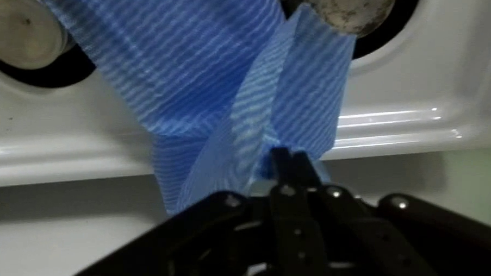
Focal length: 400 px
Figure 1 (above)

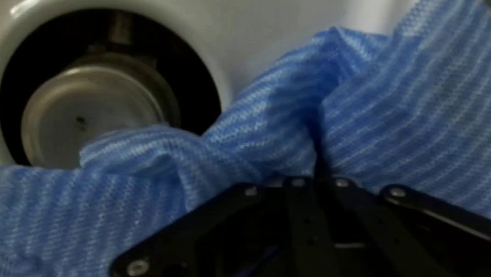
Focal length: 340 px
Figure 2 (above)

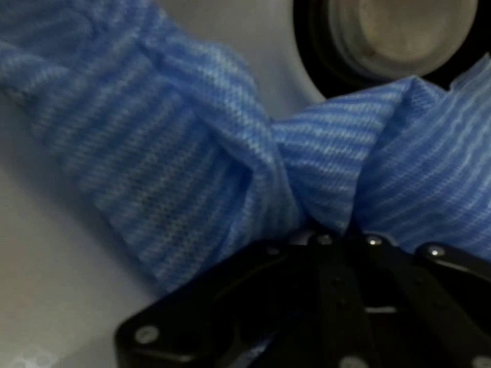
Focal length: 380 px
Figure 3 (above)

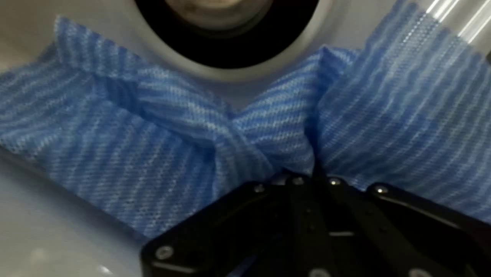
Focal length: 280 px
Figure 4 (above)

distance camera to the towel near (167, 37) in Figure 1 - 279 mm.
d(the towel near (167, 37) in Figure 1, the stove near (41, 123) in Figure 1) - 145 mm.
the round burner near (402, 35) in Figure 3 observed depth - 157 mm.
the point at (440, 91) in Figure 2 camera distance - 127 mm.
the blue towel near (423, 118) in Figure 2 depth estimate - 127 mm.
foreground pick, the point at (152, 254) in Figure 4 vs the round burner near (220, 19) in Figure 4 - The point at (152, 254) in Figure 4.
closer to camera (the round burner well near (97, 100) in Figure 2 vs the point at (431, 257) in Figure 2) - The point at (431, 257) in Figure 2.
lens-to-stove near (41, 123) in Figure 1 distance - 332 mm.
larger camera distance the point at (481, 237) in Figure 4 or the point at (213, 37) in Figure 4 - The point at (213, 37) in Figure 4.
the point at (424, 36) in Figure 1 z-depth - 309 mm.
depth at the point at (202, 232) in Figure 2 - 98 mm.
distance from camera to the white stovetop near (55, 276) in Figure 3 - 178 mm.
